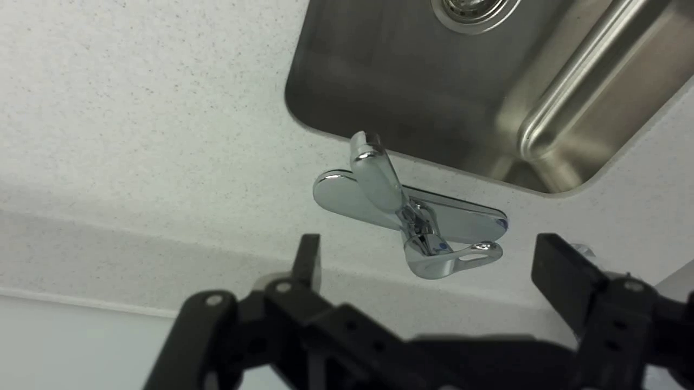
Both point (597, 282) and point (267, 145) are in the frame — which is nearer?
point (597, 282)

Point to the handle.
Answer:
(480,257)

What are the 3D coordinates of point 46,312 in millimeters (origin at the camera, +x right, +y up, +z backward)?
(-307, -120, -406)

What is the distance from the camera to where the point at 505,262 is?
1.811ft

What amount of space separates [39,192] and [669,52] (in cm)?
71.6

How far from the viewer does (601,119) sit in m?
0.502

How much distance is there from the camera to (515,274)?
0.571 meters

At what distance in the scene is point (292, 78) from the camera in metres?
0.382

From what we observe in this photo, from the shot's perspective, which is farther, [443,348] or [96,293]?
[96,293]

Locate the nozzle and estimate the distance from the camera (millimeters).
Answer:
(377, 181), 272 millimeters

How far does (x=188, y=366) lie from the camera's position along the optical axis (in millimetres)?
85

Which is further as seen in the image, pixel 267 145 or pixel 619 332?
pixel 267 145

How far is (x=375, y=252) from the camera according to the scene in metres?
0.535

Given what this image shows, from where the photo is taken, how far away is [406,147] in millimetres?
504

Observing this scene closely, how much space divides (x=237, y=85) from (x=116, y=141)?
14.5 centimetres

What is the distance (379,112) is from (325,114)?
122 millimetres

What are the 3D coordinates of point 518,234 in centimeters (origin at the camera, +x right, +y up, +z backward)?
(22.1, -5.0, -51.8)

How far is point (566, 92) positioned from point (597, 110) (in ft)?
0.155

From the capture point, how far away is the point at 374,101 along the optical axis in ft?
1.808
